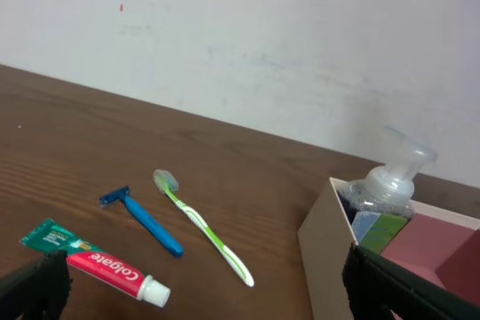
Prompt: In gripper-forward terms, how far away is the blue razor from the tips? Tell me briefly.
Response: Approximately 22.1cm.

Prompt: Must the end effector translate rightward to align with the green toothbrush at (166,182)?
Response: No

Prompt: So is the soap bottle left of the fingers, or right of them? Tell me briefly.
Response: Going by the photo, right.

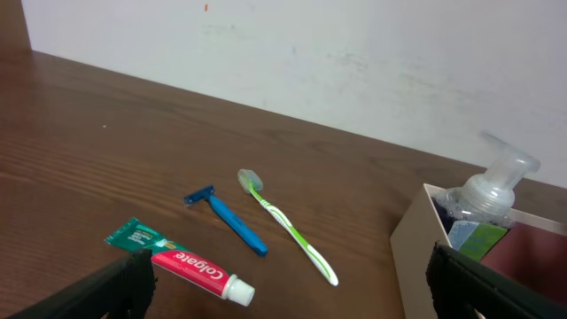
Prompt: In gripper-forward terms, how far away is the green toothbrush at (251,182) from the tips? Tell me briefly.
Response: Approximately 26.0cm.

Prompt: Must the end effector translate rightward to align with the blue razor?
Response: No

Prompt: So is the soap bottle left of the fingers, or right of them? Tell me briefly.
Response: Going by the photo, right.

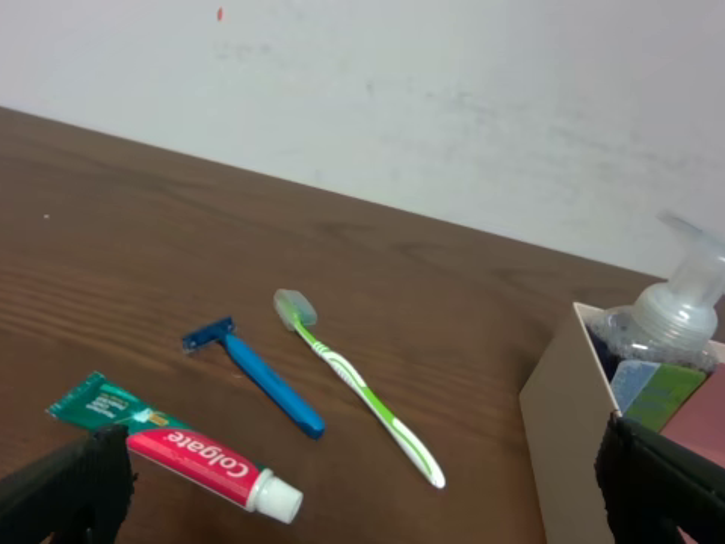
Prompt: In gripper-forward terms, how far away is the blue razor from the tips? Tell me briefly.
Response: Approximately 22.2cm.

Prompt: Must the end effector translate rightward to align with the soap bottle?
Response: Yes

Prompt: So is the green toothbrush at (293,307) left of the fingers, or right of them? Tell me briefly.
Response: Going by the photo, left.

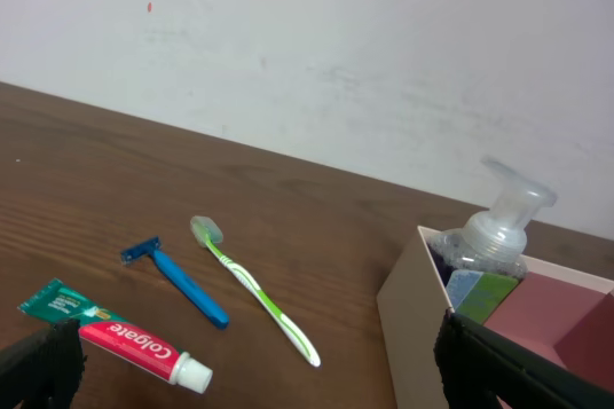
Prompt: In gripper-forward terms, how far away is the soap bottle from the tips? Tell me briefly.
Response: Approximately 17.3cm.

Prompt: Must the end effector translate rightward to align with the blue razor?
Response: No

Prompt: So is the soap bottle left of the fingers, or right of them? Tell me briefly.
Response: Going by the photo, right.

